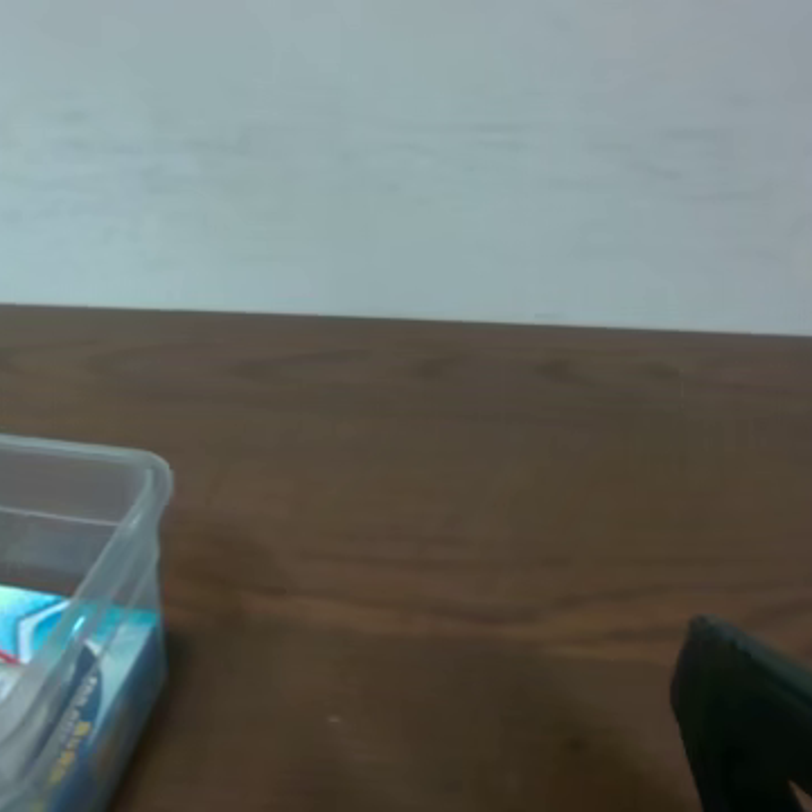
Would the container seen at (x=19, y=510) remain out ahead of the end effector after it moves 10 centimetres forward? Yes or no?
yes
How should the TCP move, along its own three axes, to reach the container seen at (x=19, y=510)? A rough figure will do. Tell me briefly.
You'd move 12 centimetres left, 9 centimetres down and 18 centimetres forward.
